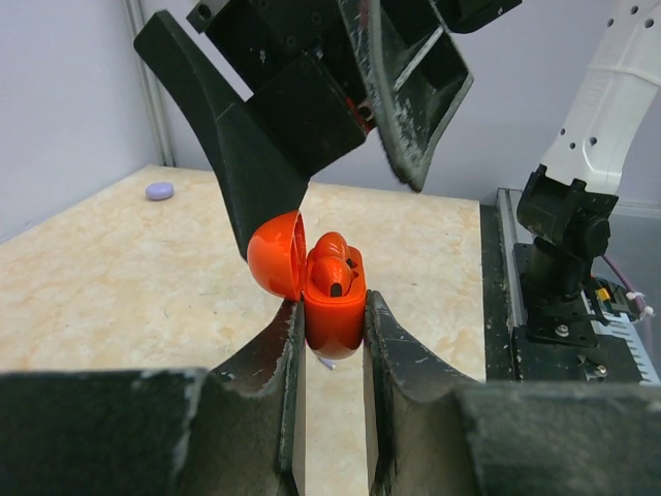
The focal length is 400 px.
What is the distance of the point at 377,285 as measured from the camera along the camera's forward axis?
1.703 ft

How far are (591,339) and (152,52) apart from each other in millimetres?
464

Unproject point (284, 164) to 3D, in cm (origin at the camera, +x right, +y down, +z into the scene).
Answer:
(-2.4, -4.0, 19.3)

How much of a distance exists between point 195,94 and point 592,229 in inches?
15.45

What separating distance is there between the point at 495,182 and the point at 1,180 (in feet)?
2.70

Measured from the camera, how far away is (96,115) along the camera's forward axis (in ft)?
2.44

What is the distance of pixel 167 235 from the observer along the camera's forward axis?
63.2cm

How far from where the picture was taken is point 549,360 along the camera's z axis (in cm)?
40.6

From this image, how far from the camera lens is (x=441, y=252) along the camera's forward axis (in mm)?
584

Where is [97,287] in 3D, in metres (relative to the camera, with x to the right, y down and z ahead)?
(-0.307, 0.051, 0.516)

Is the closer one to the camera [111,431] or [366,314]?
[111,431]

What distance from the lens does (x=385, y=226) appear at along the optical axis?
25.54 inches

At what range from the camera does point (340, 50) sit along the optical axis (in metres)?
0.18

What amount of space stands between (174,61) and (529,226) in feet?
1.31

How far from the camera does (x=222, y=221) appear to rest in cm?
66.8

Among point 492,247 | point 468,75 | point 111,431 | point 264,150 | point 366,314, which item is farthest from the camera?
point 492,247

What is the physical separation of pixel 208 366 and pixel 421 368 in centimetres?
37.0

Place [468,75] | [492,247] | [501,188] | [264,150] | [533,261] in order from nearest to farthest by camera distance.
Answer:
[468,75], [264,150], [533,261], [492,247], [501,188]

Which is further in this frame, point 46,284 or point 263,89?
point 46,284

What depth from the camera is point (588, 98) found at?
0.38m

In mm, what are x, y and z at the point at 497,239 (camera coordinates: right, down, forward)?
(255, -15, 636)

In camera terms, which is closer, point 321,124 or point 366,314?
point 366,314

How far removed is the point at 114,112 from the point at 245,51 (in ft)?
2.38
